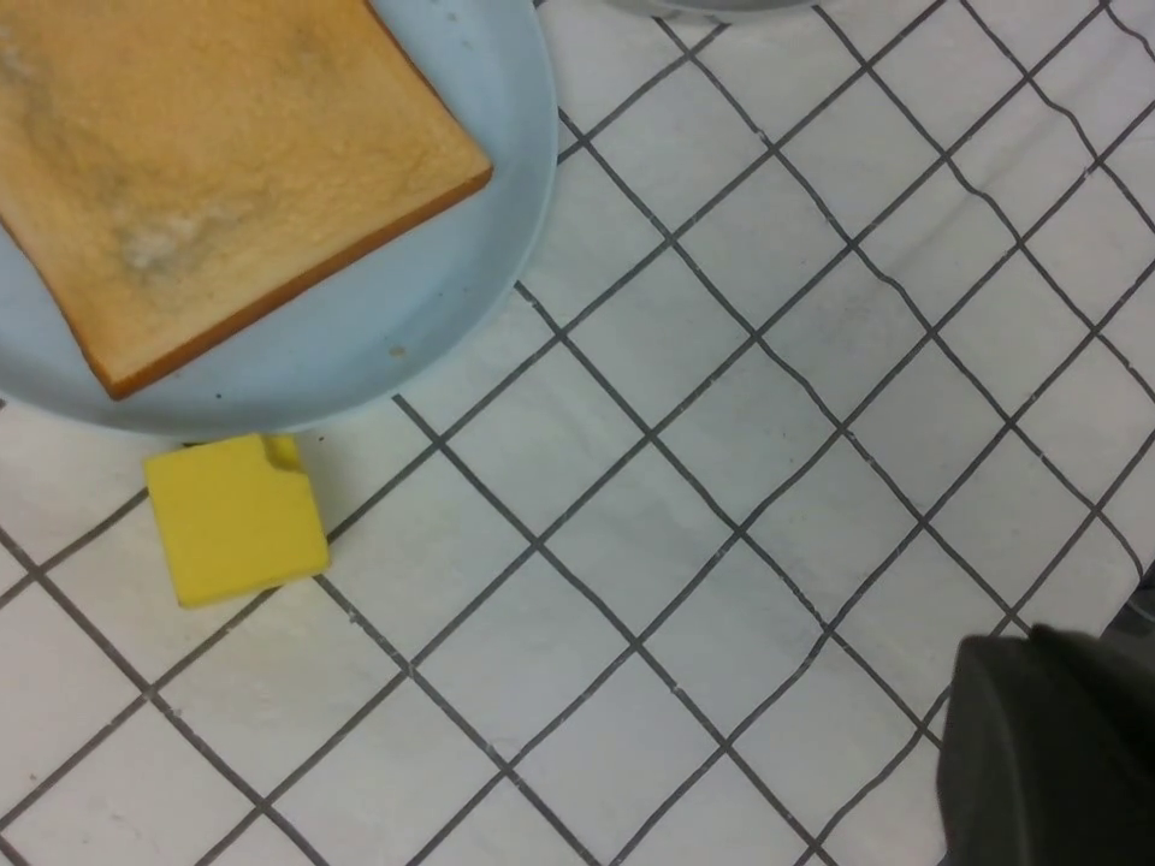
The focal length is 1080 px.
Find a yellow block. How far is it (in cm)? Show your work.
Position in the image: (230, 491)
Edge pixels: (217, 443), (258, 591)
Apparent size = √((258 − 217)² + (591 − 443)²) = 154 px
Physical size ≈ 3.6 cm
Distance = focal length × physical size / apparent size = 1080 × 3.6 / 154 = 25.2 cm
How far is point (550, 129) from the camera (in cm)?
31.2
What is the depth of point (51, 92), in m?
0.274
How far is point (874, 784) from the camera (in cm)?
32.3
